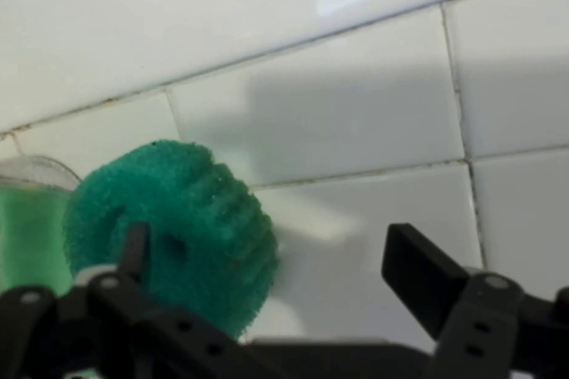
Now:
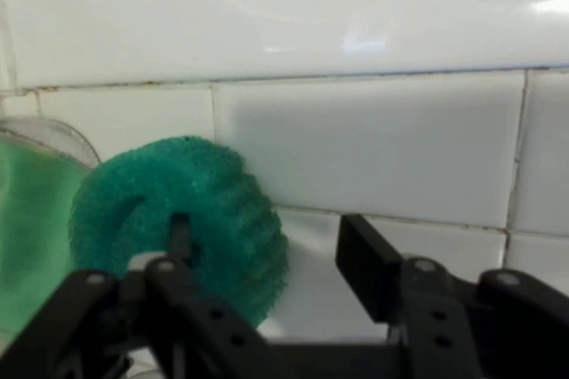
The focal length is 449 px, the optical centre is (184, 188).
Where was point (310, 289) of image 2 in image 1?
[303, 259]
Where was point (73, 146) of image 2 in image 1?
[56, 175]
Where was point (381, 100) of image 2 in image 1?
[319, 65]
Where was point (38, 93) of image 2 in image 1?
[14, 134]
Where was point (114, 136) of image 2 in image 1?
[90, 158]
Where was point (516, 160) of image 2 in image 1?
[457, 91]
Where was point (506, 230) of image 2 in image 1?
[466, 159]
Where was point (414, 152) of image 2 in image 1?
[363, 106]
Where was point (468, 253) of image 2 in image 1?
[439, 194]
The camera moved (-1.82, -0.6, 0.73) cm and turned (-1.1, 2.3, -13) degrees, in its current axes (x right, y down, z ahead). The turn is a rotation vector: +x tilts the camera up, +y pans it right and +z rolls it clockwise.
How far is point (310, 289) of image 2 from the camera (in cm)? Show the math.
Same point in image 1: (303, 259)
Lens distortion: small
Without the rotation = (303, 259) rotated by (1.1, -2.3, 13) degrees = (266, 272)
Shift in x = 266 - 310 = -44 px
Pixels from centre = 266 - 184 = 82 px
Depth = (focal length * move right - pixels from centre * move ahead) / shift = (449 * (-1.82) - 82 * 0.73) / (-44) = (-817.18 - 59.86) / (-44) = -877.04 / (-44) = 19.9 cm
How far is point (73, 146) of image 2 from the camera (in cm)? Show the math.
Same point in image 1: (56, 175)
Lens distortion: small
Without the rotation = (56, 175) rotated by (1.1, -2.3, 13) degrees = (44, 135)
Shift in x = 44 - 73 = -29 px
Pixels from centre = 44 - 184 = -140 px
Depth = (focal length * move right - pixels from centre * move ahead) / shift = (449 * (-1.82) - (-140) * 0.73) / (-29) = (-817.18 - (-102.2)) / (-29) = -714.98 / (-29) = 24.7 cm
